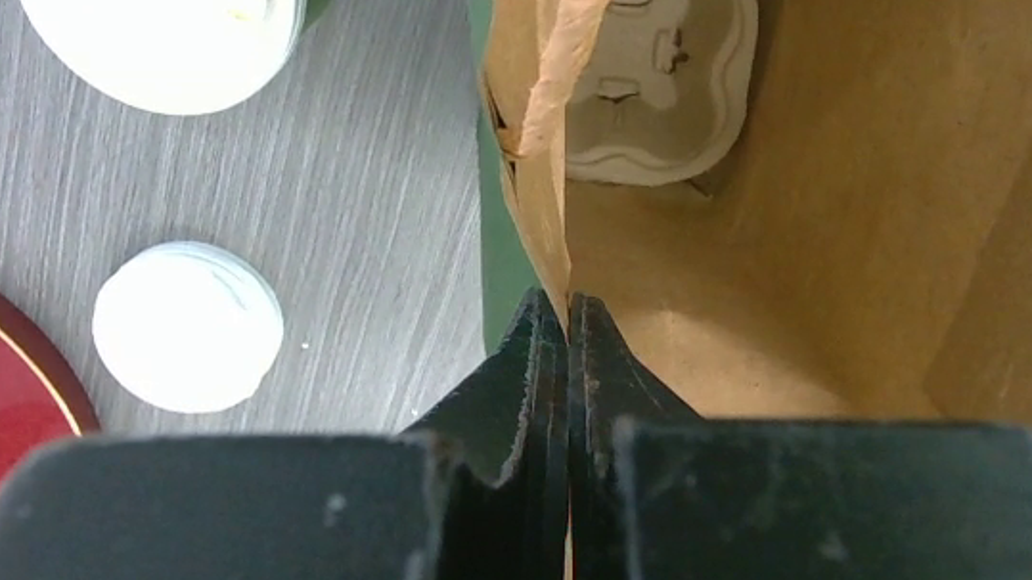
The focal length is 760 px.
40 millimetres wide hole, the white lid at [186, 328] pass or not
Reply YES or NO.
NO.

